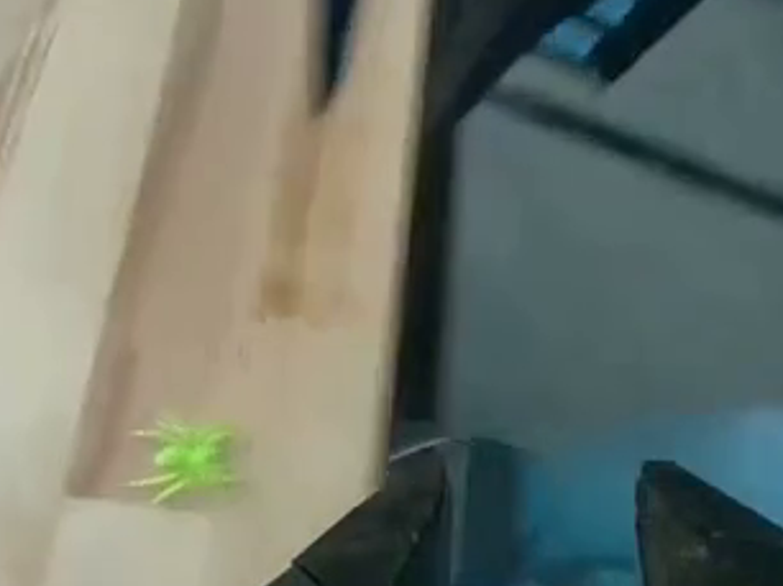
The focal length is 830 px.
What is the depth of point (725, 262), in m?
1.879
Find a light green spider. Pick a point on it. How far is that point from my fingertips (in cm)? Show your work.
Where the fingertips would meet: pixel (553, 504), depth ~ 11.0 cm
Light green spider: pixel (195, 446), depth ~ 26.1 cm
Forward = object depth - fingertip depth = 26.1 - 11.0 = 15.1 cm
Right of the fingertips ~ -9.9 cm
Down from the fingertips ~ 0.8 cm
Total distance = sqrt(forward**2 + right**2 + down**2) = sqrt(15.1**2 + (-9.9)**2 + 0.8**2) = 18.1 cm
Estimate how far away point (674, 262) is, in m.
1.793
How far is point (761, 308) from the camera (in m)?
1.895
